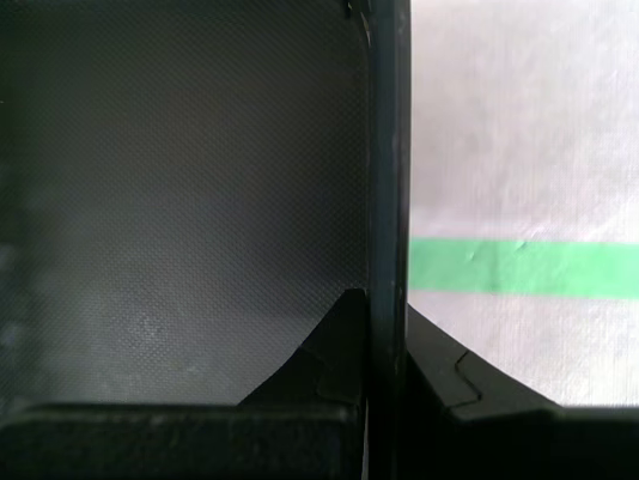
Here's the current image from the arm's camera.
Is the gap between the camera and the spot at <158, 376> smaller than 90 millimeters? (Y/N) N
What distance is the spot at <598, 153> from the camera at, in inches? 6.1 inches
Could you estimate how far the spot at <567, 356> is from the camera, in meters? 0.161 meters
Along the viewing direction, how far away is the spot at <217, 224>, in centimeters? 16.8 centimeters
